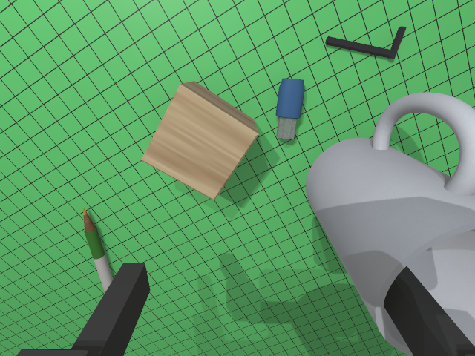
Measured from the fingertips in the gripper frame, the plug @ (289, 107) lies 2.2 centimetres to the right, 6.6 centimetres up and 8.4 centimetres forward.
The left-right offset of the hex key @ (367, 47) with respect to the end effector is 7.1 centimetres to the right.
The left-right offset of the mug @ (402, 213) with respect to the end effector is 5.7 centimetres to the right.
